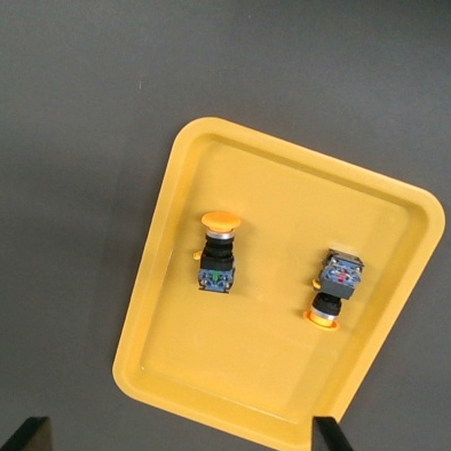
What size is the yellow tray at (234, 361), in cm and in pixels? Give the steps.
Real size: about 26.5 cm
Opposite edges: (145, 247), (388, 332)
Apparent size = sqrt((388 - 145)^2 + (332 - 247)^2) = 257 px
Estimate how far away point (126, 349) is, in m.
0.512
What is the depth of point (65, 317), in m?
0.538
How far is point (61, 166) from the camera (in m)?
0.472
